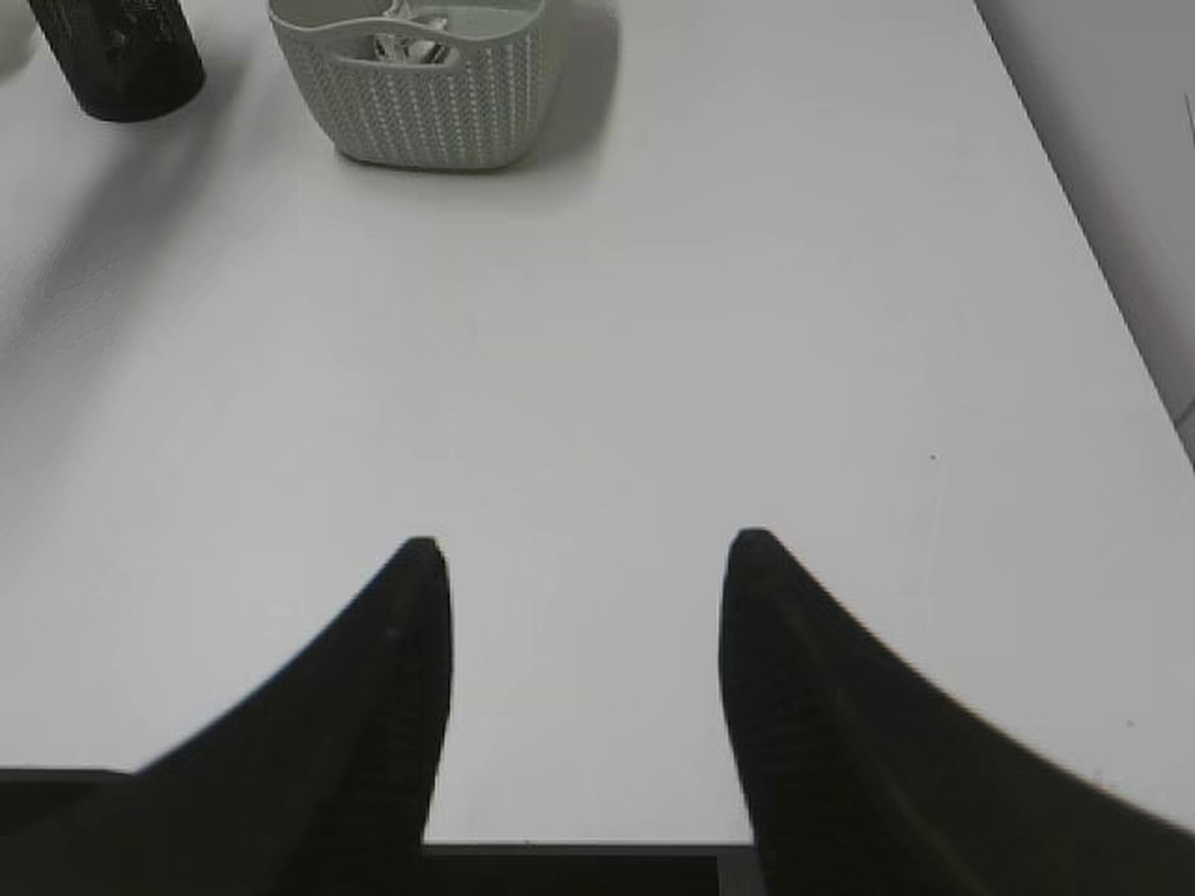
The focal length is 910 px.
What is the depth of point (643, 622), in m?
0.354
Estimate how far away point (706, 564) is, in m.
0.370
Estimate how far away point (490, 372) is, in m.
0.432
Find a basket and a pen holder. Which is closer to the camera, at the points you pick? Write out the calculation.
Basket: pixel (462, 112), depth ≈ 48.5 cm
Pen holder: pixel (126, 55), depth ≈ 53.9 cm
Compare the depths: 48.5 < 53.9
Closer to the camera: basket
